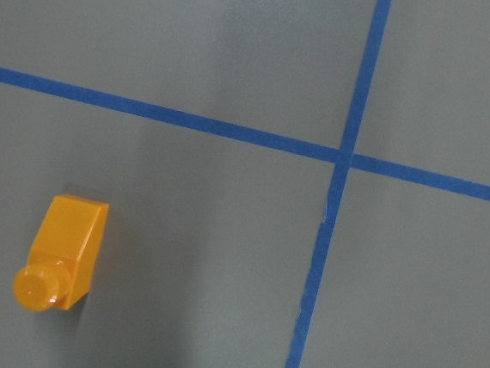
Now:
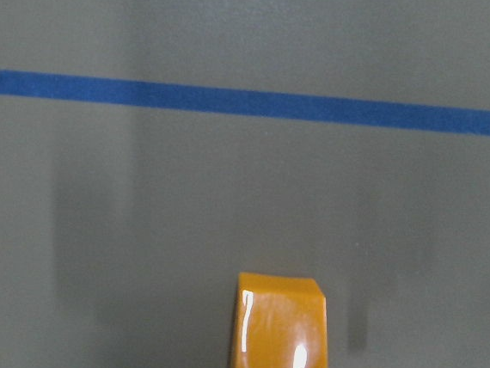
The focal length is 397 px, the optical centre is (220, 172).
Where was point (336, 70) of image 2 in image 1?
[137, 85]
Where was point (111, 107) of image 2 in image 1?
[6, 85]
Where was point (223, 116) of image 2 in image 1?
[69, 101]
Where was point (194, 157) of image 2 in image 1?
[49, 122]
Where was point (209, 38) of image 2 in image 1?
[68, 55]
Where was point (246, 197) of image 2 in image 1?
[76, 149]
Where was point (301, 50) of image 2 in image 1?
[119, 70]
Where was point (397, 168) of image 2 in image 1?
[165, 146]
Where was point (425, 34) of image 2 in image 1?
[191, 73]
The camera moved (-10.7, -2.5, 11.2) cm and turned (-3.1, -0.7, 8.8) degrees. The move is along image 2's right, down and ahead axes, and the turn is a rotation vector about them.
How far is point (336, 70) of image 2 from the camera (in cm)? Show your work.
Same point in image 1: (137, 85)
Lens distortion: small
With the camera's turn undone = (137, 85) rotated by (3.1, 0.7, -8.8) degrees = (127, 76)
Shift in x = 127 - 336 = -209 px
Pixels from centre = 127 - 220 = -93 px
Depth = (focal length * move right - pixels from centre * move ahead) / shift = (397 * (-10.7) - (-93) * 11.2) / (-209) = (-4247.9 - (-1041.6)) / (-209) = -3206.3 / (-209) = 15.3 cm
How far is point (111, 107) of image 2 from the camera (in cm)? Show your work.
Same point in image 1: (6, 85)
Lens distortion: small
With the camera's turn undone = (6, 85) rotated by (3.1, 0.7, -8.8) degrees = (-3, 97)
Shift in x = -3 - 111 = -114 px
Pixels from centre = -3 - 220 = -223 px
Depth = (focal length * move right - pixels from centre * move ahead) / shift = (397 * (-10.7) - (-223) * 11.2) / (-114) = (-4247.9 - (-2497.6)) / (-114) = -1750.3 / (-114) = 15.4 cm
